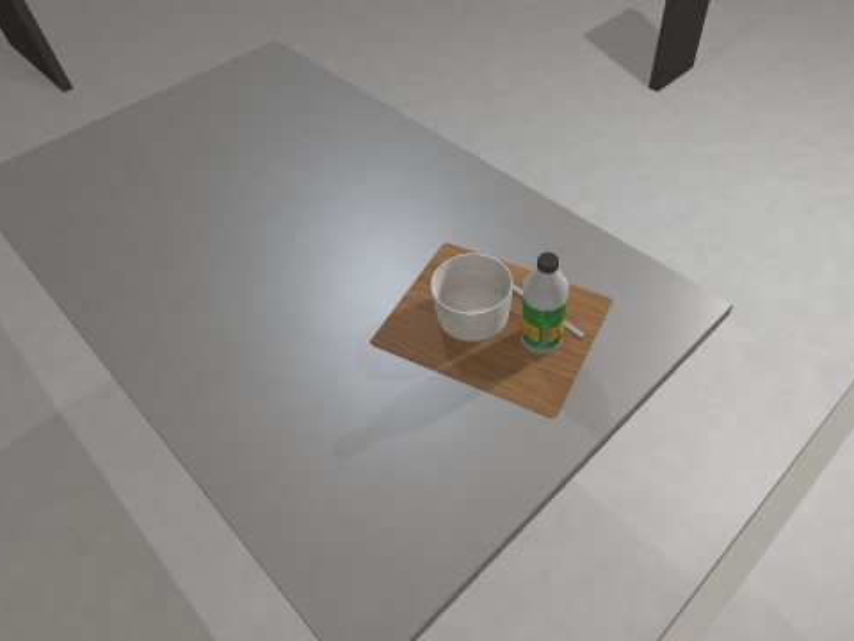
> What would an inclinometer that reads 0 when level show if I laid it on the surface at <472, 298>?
0°
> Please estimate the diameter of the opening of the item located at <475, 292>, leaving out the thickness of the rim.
12.6 cm
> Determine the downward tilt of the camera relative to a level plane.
50°
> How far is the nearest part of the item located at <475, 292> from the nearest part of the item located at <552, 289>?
2.5 cm
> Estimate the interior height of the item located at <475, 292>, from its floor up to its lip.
6.9 cm
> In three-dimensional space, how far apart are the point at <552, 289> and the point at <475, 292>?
21.1 cm
